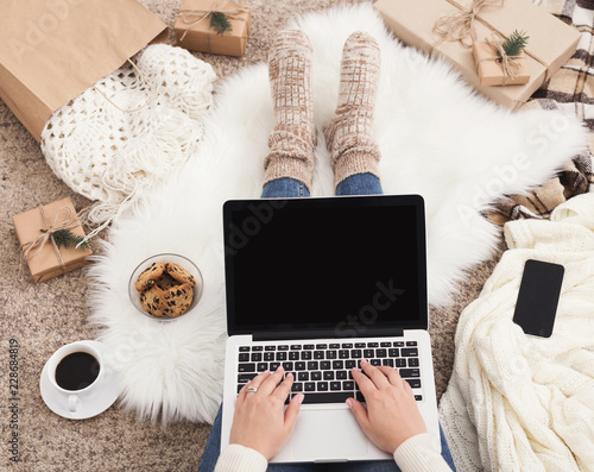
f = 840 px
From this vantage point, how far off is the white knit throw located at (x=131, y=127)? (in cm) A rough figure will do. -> The range from the camera to the white knit throw located at (x=131, y=127) is 162 cm.
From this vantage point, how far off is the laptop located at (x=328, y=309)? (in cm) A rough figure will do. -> The range from the camera to the laptop located at (x=328, y=309) is 134 cm.
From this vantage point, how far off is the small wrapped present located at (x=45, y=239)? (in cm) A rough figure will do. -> The range from the camera to the small wrapped present located at (x=45, y=239) is 151 cm.
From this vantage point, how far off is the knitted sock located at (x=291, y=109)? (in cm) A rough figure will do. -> The range from the camera to the knitted sock located at (x=291, y=109) is 159 cm.
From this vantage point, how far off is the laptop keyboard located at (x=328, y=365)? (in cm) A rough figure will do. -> The range from the camera to the laptop keyboard located at (x=328, y=365) is 132 cm.
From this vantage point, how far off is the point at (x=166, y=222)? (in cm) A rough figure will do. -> The range from the camera to the point at (x=166, y=222) is 155 cm.
